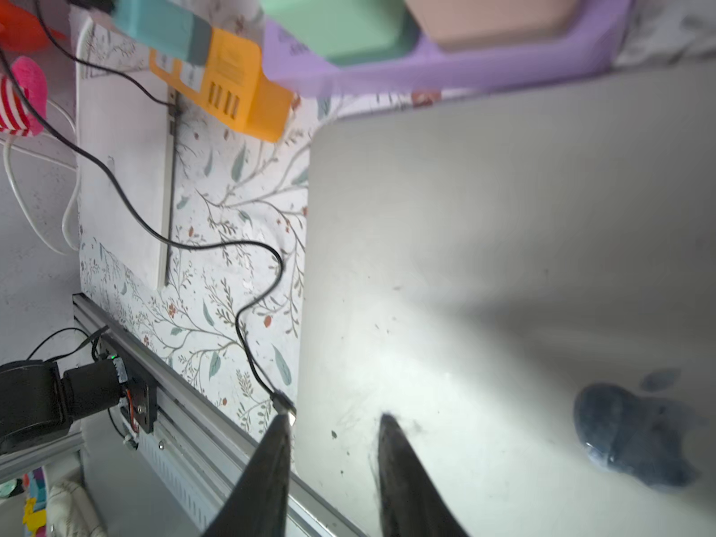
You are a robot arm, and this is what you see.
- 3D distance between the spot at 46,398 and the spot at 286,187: 14.4 inches
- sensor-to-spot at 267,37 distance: 6.5 inches
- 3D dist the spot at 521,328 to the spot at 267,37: 7.4 inches
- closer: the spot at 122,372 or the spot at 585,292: The spot at 585,292
